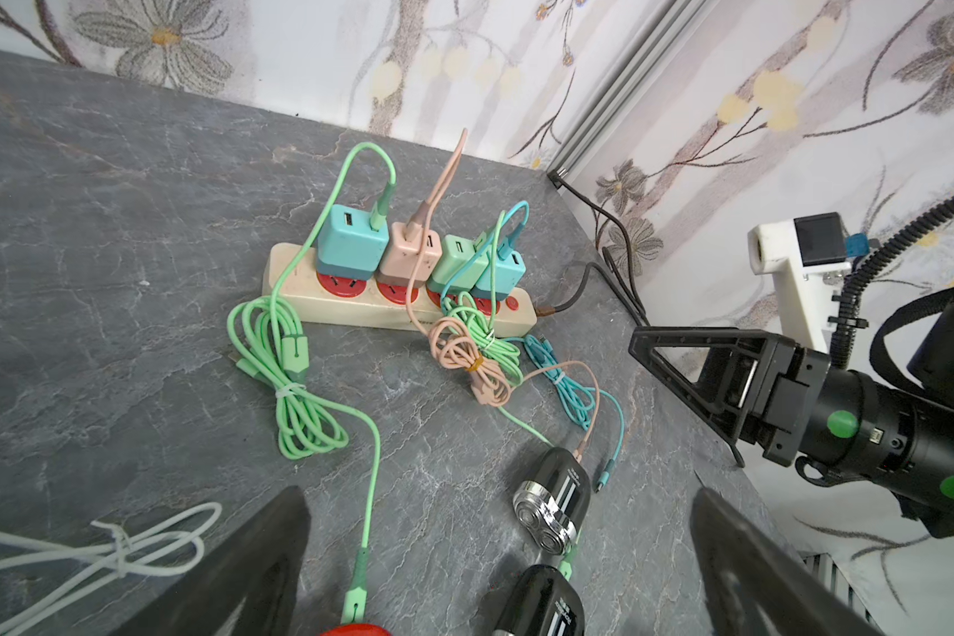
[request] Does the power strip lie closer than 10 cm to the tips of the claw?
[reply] no
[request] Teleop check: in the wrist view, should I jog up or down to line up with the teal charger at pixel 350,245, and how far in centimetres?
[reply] Looking through the wrist camera, the vertical separation between the gripper's forward line and the teal charger at pixel 350,245 is 0.1 cm up.
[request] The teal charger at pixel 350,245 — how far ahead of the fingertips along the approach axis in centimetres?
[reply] To be level with the teal charger at pixel 350,245, the gripper must still advance 18.7 cm.
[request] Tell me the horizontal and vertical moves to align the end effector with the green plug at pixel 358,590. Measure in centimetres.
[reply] Relative to where the gripper currently aims, the green plug at pixel 358,590 lies 7.6 cm to the left and 12.9 cm down.
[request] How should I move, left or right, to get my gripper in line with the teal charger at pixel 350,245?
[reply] Relative to my fingers, the teal charger at pixel 350,245 is on my left.
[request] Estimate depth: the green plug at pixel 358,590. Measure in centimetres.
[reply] The distance from the camera to the green plug at pixel 358,590 is 19.6 cm.
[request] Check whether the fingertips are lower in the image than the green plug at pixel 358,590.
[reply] No.
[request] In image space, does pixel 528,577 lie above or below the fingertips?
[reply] Pixel 528,577 appears below the fingertips in the picture.
